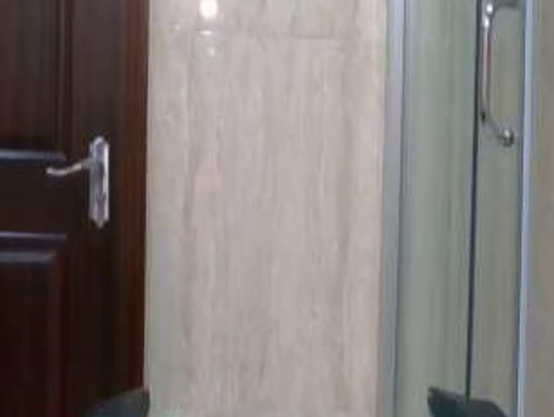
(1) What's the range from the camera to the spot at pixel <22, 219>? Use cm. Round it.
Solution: 130
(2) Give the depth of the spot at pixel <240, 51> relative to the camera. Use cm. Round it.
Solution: 126
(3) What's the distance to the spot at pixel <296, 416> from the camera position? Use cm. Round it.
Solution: 127
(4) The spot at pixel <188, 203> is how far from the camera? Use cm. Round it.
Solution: 125
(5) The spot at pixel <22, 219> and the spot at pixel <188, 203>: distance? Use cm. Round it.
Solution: 39
